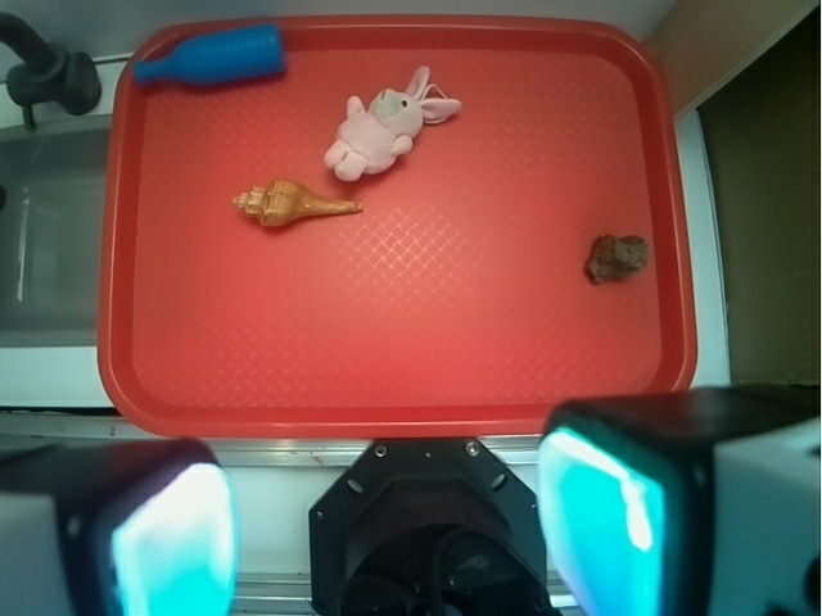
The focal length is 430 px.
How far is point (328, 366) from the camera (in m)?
0.290
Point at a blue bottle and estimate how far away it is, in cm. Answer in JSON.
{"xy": [212, 55], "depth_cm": 28.5}
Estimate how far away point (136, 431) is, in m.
0.290
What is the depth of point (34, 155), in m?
0.308
